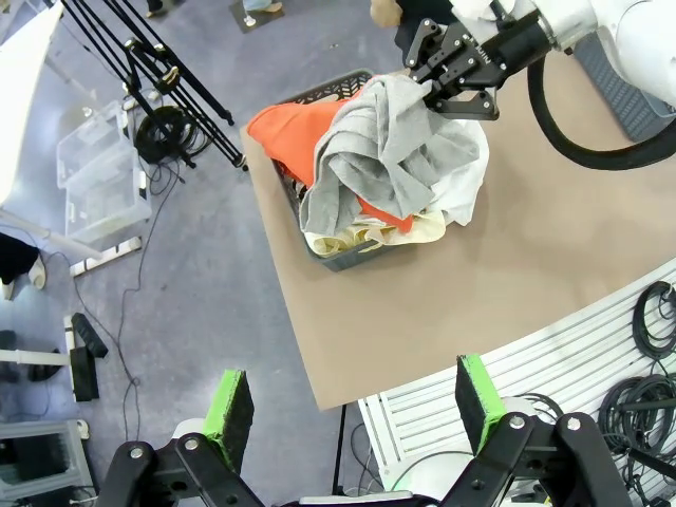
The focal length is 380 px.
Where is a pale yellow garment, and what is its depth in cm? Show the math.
Location: (428, 229)
Edge pixels: (307, 241), (444, 221)
Apparent size = sqrt((444 - 307)**2 + (241 - 221)**2) = 138 px
Physical size ~ 19.7 cm
Depth = focal length * physical size / apparent size = 380 * 19.7 / 138 = 54.2 cm
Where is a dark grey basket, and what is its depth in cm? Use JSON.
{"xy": [641, 113], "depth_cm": 57.1}
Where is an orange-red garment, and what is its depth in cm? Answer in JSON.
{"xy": [287, 129], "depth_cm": 54.5}
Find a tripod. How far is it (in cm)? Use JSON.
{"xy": [137, 58], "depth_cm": 105.0}
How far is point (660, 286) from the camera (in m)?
0.68
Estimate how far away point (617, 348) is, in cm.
68.1
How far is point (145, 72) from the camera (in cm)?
111.1
